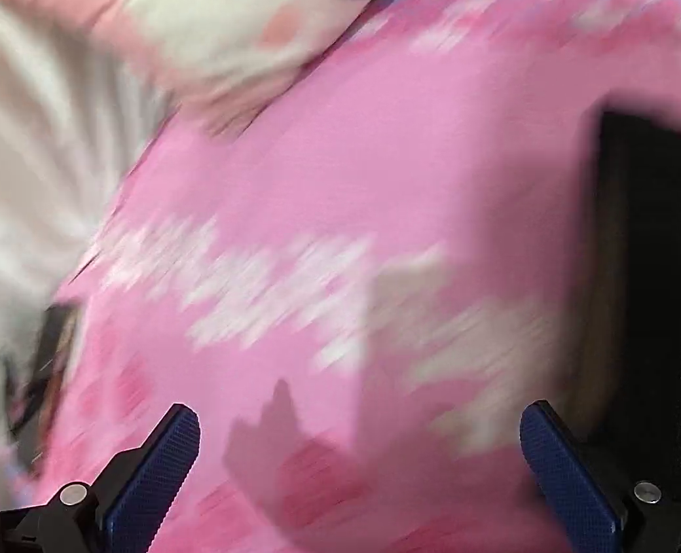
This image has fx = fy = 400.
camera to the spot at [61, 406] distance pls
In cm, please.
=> 25.4 cm.
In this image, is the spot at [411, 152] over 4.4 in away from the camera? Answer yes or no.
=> Yes.
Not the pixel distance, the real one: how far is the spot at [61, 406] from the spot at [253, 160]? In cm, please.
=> 24.3 cm.
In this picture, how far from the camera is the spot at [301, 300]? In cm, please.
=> 19.5 cm.
